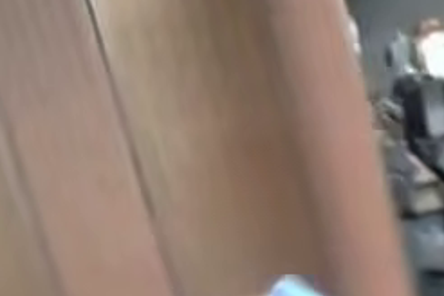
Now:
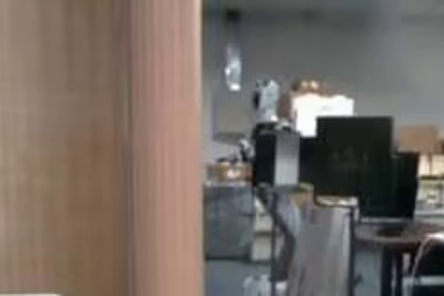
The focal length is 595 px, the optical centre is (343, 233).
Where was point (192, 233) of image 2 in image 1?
[382, 208]
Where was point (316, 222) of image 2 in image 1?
out of view
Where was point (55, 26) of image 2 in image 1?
[207, 48]
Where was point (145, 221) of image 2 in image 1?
[330, 206]
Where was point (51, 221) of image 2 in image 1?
[249, 226]
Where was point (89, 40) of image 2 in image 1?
[238, 51]
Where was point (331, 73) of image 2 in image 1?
out of view
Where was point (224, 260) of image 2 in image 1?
hidden
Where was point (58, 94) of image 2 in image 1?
[226, 110]
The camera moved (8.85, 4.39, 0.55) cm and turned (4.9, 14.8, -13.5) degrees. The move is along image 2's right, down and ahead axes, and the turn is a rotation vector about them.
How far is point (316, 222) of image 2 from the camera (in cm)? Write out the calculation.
Match in image 1: out of view, so can't triangulate
Estimated depth ≈ 272.7 cm
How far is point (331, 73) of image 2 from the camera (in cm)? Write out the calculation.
Match in image 1: out of view, so can't triangulate
Estimated depth ≈ 689.9 cm
